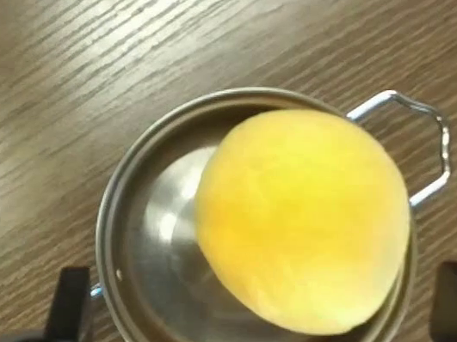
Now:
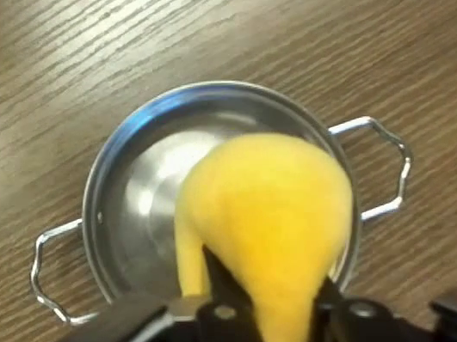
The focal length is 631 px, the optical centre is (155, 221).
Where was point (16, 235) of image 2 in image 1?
[45, 256]
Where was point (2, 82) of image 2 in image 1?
[26, 88]
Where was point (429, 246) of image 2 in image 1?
out of view
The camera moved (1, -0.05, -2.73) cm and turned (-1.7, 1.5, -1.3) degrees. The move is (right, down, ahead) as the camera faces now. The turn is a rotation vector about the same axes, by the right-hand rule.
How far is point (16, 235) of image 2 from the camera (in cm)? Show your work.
Match in image 1: (45, 256)
Lens distortion: small
Without the rotation = (45, 256) rotated by (1.7, -1.5, 1.3) degrees = (27, 235)
Disparity in x = 27 − 16 = 11 px
Pixels from centre = 27 − 155 = -128 px
Depth = (focal length × move right − pixels from centre × move ahead) / disparity = (631 × 1 − (-128) × (-2.73)) / 11 = (631 − 349.44) / 11 = 281.56 / 11 = 25.6 cm
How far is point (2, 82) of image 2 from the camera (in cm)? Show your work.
Match in image 1: (26, 88)
Lens distortion: small
Without the rotation = (26, 88) rotated by (1.7, -1.5, 1.3) degrees = (11, 64)
Disparity in y = 64 − 82 = -18 px
Pixels from centre = 64 − 221 = -157 px
Depth = (focal length × move down − pixels from centre × move ahead) / disparity = (631 × (-0.05) − (-157) × (-2.73)) / (-18) = (-31.55 − 428.61) / (-18) = -460.16 / (-18) = 25.6 cm
